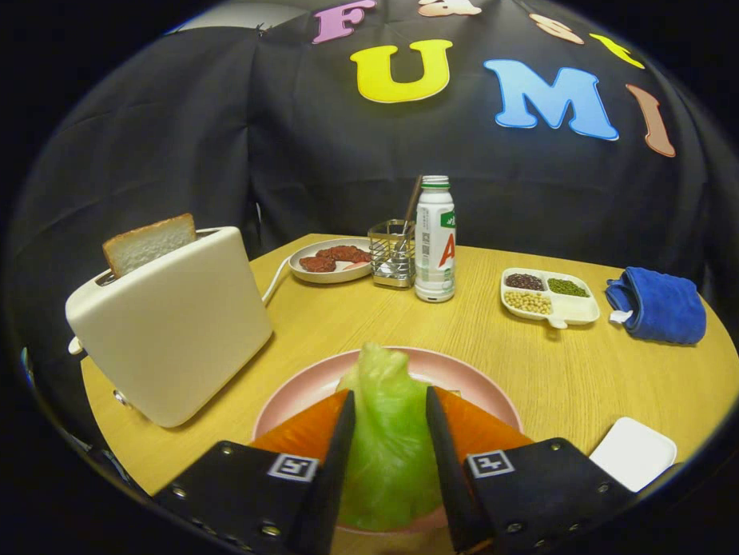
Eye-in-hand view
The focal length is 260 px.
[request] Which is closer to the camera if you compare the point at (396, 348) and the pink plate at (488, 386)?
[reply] The pink plate at (488, 386)
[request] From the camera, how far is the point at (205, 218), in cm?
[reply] Around 75.7 cm
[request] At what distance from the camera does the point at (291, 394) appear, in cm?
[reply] Around 20.5 cm
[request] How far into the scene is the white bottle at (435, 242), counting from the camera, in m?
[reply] Around 0.344 m
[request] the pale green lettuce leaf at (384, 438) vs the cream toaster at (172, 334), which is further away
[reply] The cream toaster
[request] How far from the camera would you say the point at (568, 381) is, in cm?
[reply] Around 19.3 cm
